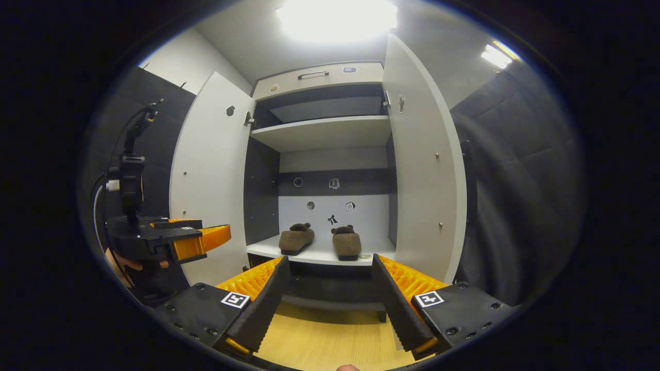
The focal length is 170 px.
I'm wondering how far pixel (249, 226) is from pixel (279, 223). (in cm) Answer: About 22.5 centimeters, straight-line.
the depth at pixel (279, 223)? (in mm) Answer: The depth is 721 millimeters.
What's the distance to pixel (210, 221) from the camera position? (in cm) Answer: It's about 33.2 centimeters away.
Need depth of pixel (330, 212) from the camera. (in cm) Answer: I'd say 68.7 centimeters.
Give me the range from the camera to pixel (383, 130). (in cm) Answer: 50.4 centimeters or so.
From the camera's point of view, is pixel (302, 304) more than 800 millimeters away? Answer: no
